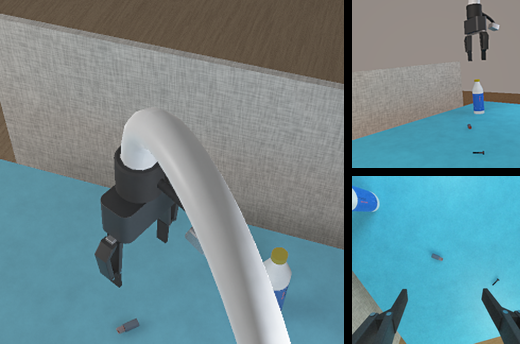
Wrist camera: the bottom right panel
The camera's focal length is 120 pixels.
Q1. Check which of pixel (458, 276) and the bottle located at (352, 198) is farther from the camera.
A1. Pixel (458, 276)

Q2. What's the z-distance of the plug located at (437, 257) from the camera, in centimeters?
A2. 43.8 centimeters

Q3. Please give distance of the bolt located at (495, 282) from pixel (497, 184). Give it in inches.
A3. 14.3 inches

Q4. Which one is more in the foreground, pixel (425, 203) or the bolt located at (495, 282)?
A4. Pixel (425, 203)

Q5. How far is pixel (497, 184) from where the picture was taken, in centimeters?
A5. 36.1 centimeters

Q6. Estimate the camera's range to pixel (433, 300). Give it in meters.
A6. 0.531 meters

